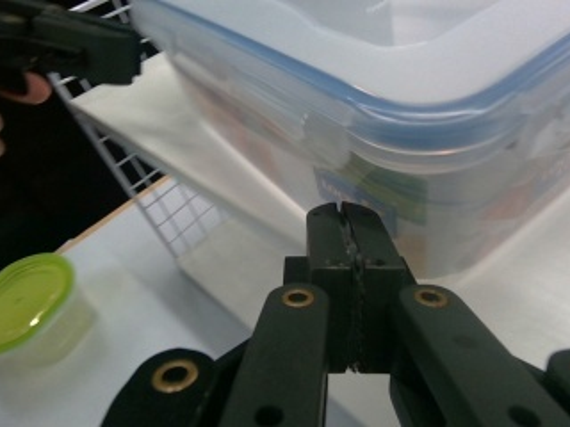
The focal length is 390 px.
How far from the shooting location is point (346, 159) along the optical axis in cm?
11.1

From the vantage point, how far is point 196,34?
163 millimetres

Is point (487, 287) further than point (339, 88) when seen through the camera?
Yes

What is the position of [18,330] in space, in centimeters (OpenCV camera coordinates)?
(-22.9, 10.1, 34.5)

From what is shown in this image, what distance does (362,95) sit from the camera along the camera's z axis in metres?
0.09

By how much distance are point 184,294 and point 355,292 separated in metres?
0.34

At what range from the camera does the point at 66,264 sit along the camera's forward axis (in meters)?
0.38

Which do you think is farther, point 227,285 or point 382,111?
point 227,285

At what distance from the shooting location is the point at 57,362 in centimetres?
37.9

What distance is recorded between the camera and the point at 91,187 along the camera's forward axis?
1252 millimetres

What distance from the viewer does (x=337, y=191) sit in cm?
14.4

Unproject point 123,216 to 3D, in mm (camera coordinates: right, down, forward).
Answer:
(-208, 3, 513)

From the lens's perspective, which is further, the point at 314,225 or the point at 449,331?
the point at 314,225

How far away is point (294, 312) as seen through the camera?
6.9cm

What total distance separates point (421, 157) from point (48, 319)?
0.36m

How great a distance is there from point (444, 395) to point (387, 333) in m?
0.03

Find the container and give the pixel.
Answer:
(428, 98)

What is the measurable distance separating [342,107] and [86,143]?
126.2 centimetres
